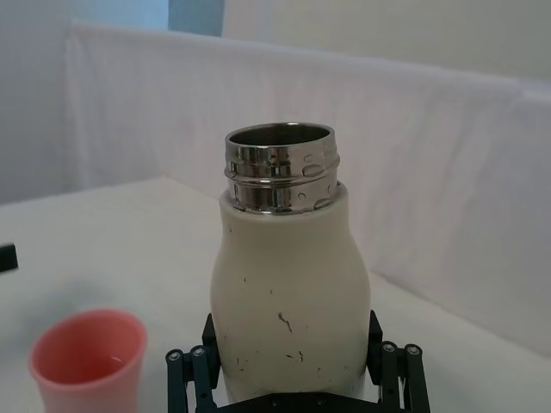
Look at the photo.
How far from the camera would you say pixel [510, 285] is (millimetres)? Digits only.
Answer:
408
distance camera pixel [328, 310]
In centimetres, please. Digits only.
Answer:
12.4
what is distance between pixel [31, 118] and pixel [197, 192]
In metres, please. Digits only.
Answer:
0.485
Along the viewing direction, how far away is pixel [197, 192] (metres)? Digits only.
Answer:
0.732
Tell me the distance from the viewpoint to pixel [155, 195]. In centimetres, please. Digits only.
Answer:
69.8
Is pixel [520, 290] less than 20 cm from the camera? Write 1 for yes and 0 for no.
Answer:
0
